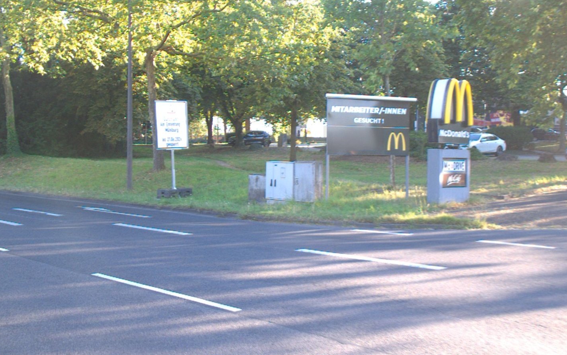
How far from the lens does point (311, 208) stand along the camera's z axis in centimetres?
1719

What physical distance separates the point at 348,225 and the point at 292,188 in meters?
3.56

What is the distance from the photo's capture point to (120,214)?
18.5 m

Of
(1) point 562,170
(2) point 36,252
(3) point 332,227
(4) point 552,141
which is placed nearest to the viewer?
(2) point 36,252

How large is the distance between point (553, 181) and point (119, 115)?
27756 millimetres

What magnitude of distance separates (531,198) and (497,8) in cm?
1172

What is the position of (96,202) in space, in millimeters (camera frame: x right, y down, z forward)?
(-6782, 877, 23128)

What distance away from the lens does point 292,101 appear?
32.7m

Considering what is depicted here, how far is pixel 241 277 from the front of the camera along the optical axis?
27.5 feet

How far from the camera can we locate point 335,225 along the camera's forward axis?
15.7m

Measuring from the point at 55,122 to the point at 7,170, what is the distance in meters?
7.05

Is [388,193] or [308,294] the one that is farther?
[388,193]

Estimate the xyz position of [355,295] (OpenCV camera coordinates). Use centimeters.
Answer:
(82, 129, 743)

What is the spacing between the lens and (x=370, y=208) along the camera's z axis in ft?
55.2

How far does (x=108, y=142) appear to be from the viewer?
50.7 metres

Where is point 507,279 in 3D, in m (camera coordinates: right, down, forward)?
(2.85, 1.24, 8.34)

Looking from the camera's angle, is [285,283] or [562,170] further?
[562,170]

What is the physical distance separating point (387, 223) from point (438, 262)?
215 inches

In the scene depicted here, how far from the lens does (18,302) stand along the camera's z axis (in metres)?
7.06

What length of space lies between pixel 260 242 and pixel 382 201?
21.6 feet

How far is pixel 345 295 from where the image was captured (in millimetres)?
7365

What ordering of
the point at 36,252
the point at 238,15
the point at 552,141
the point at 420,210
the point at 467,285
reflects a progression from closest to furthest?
the point at 467,285, the point at 36,252, the point at 420,210, the point at 238,15, the point at 552,141

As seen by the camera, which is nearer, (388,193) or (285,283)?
(285,283)
